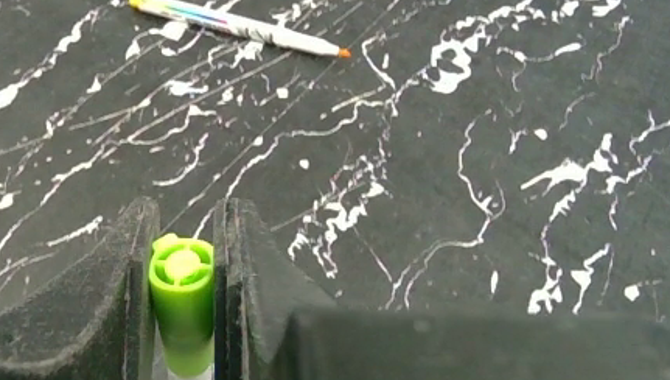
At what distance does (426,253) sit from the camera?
317 mm

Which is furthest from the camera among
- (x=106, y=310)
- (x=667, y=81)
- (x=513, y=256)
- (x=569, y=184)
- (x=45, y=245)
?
(x=667, y=81)

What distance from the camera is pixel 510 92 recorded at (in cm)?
38.3

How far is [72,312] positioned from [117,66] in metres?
0.31

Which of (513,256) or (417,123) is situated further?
(417,123)

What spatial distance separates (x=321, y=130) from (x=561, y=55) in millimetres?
154

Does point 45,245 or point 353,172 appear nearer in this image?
point 45,245

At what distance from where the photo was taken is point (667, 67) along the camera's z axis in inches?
16.04

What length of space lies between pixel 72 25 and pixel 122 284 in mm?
329

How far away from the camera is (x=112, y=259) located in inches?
4.07

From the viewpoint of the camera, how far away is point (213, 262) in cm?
11.8

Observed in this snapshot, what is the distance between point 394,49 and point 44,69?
7.85 inches

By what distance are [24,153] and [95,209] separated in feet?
0.17

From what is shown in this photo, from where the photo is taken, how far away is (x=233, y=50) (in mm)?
378

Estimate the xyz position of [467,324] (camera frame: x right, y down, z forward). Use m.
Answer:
(0.007, 0.007, 0.036)

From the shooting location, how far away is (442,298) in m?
0.30

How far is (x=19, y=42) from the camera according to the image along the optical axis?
363mm

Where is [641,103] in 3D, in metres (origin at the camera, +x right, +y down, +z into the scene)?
(0.162, -0.048, 0.388)

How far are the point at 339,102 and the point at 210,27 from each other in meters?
0.09

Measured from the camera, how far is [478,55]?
397mm

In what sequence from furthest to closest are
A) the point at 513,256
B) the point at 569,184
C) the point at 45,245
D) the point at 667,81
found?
the point at 667,81
the point at 569,184
the point at 513,256
the point at 45,245

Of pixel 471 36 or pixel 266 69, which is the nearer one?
pixel 266 69

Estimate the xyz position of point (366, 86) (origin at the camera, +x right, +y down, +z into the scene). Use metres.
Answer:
(0.016, -0.057, 0.373)
